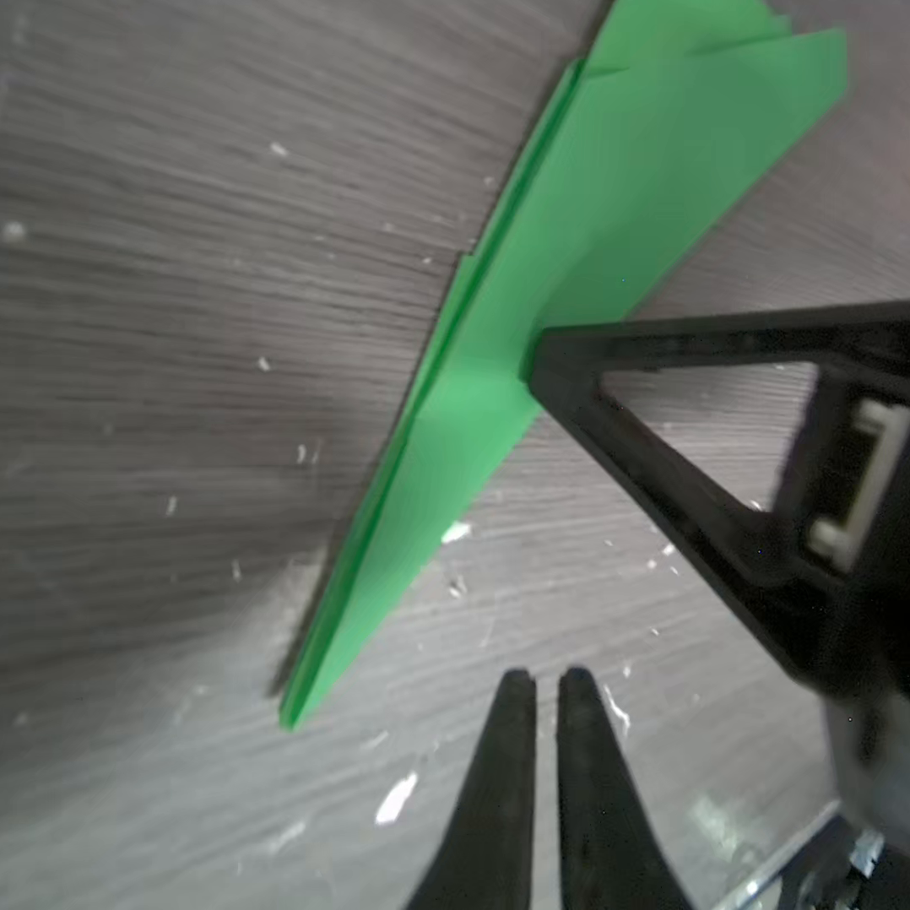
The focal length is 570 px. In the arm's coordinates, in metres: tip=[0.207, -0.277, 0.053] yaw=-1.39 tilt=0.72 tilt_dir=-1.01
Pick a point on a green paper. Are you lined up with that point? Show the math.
Green paper: pixel (693, 95)
Spot straight below the gripper: (413, 593)
Gap right in the picture ≈ 0.085 m
Gap up in the picture ≈ 0.107 m
Picture right, in the arm's axes = (cos(yaw), sin(yaw)) = (cos(-1.39), sin(-1.39)) = (0.180, -0.984)
Picture up, in the arm's axes = (-sin(yaw), cos(yaw)) = (0.984, 0.180)
Move = gap right × picture right + gap up × picture up = 0.085 × (0.180, -0.984) + 0.107 × (0.984, 0.180) = (0.121, -0.064) m
Goal = tip + move = (0.207, -0.277) + (0.121, -0.064) = (0.328, -0.341) m
Distance to move = √(0.121² + (-0.064)²) = 0.137 m
Lined up (within 0.02 m)? 0.137 ≥ 0.02, so no
